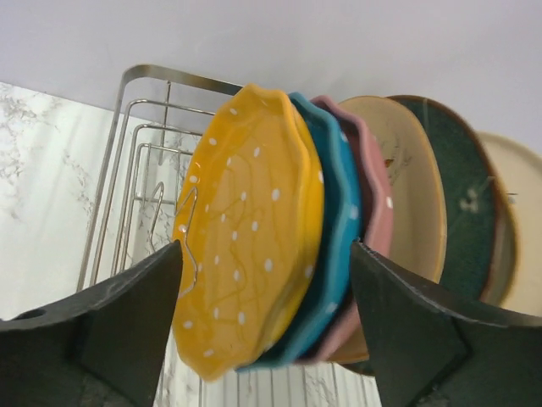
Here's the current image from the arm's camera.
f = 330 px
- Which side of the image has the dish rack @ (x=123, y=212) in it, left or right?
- left
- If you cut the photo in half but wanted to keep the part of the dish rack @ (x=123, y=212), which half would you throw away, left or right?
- right
